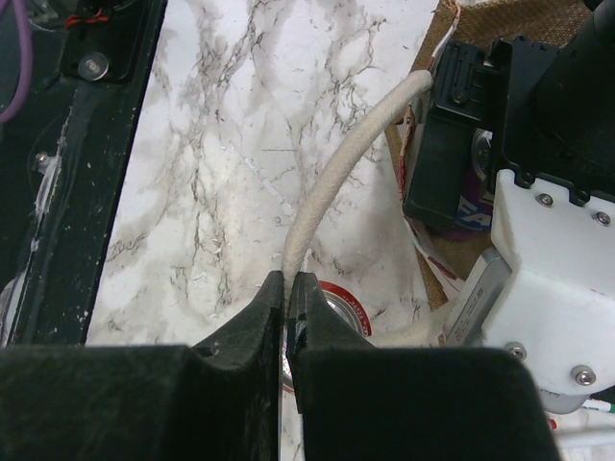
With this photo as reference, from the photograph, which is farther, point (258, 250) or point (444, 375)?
point (258, 250)

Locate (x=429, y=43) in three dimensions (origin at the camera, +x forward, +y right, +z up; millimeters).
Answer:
(202, 64, 102)

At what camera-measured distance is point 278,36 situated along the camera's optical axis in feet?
1.203

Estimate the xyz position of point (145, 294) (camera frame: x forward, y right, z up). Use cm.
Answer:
(32.2, -14.0, -5.3)

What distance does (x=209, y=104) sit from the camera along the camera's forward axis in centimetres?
35.6

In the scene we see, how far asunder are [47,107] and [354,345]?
1.347 feet

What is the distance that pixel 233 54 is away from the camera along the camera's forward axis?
1.197 feet

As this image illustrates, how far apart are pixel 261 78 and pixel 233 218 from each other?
13.8cm

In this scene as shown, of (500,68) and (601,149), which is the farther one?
(500,68)

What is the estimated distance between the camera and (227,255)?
1.069ft

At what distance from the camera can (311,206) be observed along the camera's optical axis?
146mm

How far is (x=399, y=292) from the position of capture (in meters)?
0.313

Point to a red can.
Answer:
(345, 305)

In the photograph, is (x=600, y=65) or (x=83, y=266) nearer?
(x=600, y=65)

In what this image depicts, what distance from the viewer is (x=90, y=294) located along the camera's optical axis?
0.325 metres

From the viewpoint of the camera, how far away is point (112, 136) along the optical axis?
1.162 ft

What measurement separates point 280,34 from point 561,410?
0.369 metres

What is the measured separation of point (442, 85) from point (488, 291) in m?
0.097
